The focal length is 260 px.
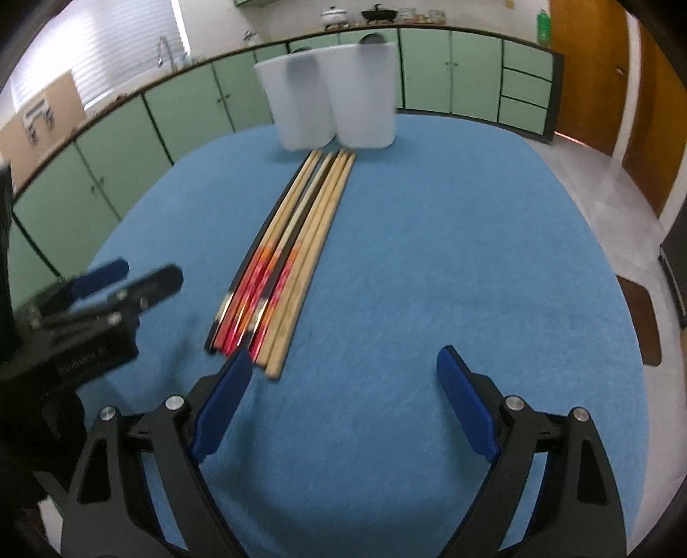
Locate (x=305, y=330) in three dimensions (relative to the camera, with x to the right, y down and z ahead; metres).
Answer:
(-0.021, 0.027, 0.142)

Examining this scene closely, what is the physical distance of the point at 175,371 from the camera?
133mm

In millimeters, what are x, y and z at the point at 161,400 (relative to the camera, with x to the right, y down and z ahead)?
(-114, 74, 121)

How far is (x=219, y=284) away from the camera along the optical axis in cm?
17.3

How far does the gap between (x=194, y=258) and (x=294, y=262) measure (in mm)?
98

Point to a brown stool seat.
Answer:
(640, 318)

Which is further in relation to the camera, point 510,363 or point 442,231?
point 442,231

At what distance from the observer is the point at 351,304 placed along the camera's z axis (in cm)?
14.9

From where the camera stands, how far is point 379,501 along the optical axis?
0.272ft

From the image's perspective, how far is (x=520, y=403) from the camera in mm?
64

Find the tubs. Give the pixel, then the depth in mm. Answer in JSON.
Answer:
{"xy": [301, 107], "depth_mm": 242}

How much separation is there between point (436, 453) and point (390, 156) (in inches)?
10.33

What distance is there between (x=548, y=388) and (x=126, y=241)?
1.382 feet

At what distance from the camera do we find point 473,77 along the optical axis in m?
1.242

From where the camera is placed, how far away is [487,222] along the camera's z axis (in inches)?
6.91

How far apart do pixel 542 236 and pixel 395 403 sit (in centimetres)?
16.7

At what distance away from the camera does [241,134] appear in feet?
1.284

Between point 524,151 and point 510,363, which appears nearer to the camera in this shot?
point 510,363
